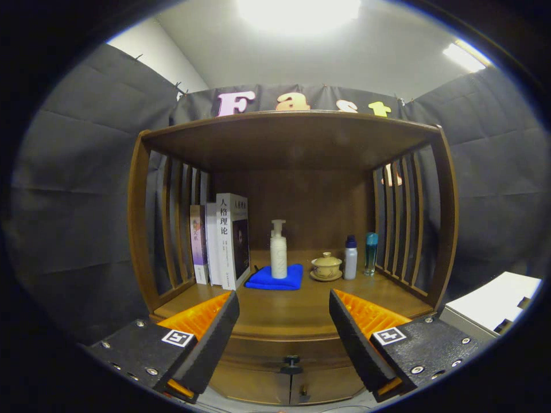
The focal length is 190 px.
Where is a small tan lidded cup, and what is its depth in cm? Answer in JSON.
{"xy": [326, 267], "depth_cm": 45.5}
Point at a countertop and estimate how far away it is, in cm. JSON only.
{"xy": [282, 312], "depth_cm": 31.6}
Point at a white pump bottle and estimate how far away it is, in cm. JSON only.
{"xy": [278, 255], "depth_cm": 47.5}
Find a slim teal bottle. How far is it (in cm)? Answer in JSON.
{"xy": [371, 253], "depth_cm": 48.6}
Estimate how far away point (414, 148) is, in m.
0.31
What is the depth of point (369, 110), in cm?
107.6
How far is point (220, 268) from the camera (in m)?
0.41
